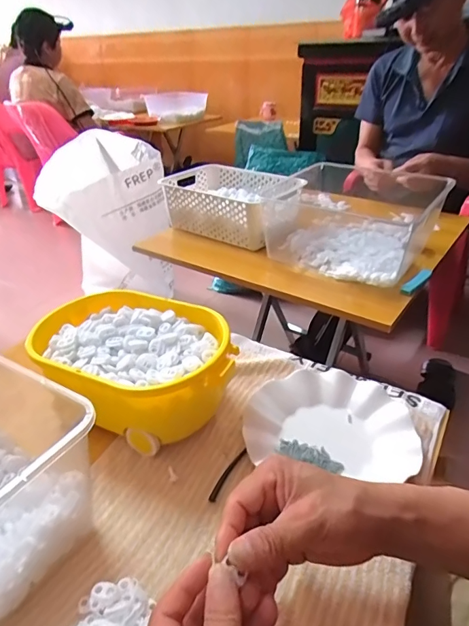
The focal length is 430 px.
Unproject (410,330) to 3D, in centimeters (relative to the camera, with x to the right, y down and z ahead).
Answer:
(59.5, 5.9, 146.2)

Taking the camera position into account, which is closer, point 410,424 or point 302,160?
point 410,424

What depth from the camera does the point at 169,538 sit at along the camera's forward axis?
1.297 feet

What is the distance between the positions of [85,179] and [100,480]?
118.0cm

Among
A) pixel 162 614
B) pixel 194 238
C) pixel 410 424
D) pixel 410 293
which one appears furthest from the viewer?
pixel 194 238

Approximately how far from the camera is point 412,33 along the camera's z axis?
112.5cm

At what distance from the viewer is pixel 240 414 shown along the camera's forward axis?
0.513m

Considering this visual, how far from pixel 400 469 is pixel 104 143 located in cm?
134.2

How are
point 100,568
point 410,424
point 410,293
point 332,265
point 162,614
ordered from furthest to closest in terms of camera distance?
1. point 332,265
2. point 410,293
3. point 410,424
4. point 100,568
5. point 162,614

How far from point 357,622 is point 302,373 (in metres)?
0.260

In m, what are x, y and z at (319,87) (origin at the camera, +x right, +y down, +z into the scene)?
(0.327, -0.865, 1.658)

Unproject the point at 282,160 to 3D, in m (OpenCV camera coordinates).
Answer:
(0.174, -0.550, 1.565)

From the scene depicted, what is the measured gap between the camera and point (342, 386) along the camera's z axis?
1.768 ft

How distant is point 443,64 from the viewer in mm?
1210

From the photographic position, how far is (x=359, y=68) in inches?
61.63

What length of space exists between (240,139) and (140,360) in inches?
58.66

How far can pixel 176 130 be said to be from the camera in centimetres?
252.0

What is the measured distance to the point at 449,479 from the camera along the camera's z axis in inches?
40.24

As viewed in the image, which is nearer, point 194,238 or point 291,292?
point 291,292

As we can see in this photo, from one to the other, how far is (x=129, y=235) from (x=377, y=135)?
879mm

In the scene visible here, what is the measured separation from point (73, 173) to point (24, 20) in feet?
3.381

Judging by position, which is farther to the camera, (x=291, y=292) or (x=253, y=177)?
(x=253, y=177)

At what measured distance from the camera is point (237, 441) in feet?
1.570
